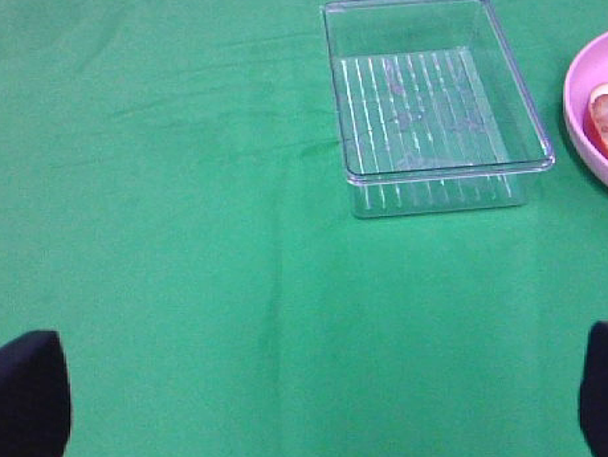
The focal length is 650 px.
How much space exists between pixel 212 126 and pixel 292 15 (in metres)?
0.151

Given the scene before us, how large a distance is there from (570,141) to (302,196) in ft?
0.669

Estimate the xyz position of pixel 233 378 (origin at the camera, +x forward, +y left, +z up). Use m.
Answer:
(0.381, 0.040, -0.086)

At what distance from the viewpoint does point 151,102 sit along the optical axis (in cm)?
52.3

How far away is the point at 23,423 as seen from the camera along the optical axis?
0.106 m

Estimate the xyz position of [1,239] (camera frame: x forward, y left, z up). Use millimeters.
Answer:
(449, 202, -7)

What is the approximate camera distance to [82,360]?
39.3 centimetres

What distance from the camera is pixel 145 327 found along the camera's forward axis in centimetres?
40.4

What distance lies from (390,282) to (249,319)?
3.58 inches

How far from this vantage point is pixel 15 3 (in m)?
0.610

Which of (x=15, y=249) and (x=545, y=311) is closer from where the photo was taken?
(x=545, y=311)

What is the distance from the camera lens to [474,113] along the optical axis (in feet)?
1.640

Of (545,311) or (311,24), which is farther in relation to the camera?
(311,24)

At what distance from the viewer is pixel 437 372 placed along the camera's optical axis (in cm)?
37.8

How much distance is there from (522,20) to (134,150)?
35.0 cm

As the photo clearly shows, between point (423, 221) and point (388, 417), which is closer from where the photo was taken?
point (388, 417)

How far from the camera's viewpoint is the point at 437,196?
0.432 m

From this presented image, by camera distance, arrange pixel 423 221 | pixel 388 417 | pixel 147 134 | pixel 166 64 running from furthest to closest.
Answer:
pixel 166 64
pixel 147 134
pixel 423 221
pixel 388 417

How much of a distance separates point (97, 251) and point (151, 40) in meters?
0.222

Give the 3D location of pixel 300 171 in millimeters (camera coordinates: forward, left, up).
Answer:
(473, 3, 41)

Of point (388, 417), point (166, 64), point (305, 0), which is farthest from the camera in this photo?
point (305, 0)

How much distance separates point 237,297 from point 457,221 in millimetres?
155

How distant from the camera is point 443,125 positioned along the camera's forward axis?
49.4 cm
